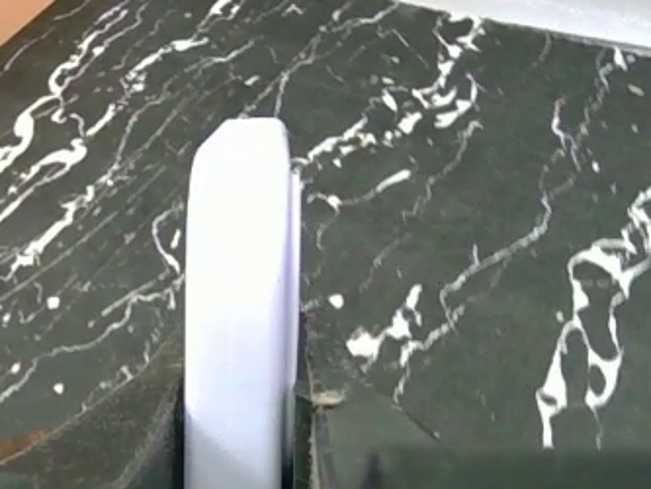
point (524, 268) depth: 360 millimeters
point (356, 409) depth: 98 millimeters
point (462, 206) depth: 388 millimeters
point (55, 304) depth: 397 millimeters
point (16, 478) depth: 74 millimeters
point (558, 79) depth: 428 millimeters
